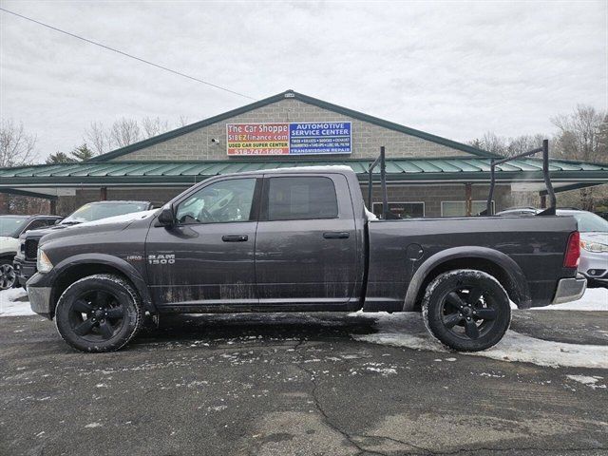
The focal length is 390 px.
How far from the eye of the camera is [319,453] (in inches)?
87.8

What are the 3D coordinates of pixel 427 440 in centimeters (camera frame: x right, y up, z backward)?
(76, -130, -236)

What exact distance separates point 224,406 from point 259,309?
50.7 inches

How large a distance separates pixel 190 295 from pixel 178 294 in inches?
5.2

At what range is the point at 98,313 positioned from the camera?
405 centimetres

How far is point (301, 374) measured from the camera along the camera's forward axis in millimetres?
3350

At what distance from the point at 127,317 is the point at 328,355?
2.11 m

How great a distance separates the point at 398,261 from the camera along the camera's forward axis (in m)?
3.94

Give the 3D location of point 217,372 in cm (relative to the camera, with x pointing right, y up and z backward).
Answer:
(-77, -129, -343)

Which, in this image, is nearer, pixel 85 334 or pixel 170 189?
pixel 85 334

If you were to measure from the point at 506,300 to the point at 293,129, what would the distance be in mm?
12430

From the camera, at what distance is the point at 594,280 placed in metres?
7.41

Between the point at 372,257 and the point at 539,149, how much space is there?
2067 mm

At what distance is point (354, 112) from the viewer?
15.1 m

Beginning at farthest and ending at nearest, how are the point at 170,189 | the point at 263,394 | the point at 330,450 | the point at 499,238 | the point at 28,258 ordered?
the point at 170,189
the point at 28,258
the point at 499,238
the point at 263,394
the point at 330,450

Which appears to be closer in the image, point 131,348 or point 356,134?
point 131,348

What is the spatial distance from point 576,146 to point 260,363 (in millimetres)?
51864

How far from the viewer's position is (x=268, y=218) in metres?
4.10

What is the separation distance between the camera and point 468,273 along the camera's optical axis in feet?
12.7

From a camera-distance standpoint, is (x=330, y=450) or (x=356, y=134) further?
(x=356, y=134)

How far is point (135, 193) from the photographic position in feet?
49.4

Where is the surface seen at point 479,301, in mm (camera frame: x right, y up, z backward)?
(1785, -750, -3922)

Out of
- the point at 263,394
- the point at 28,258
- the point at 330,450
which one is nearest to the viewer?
the point at 330,450
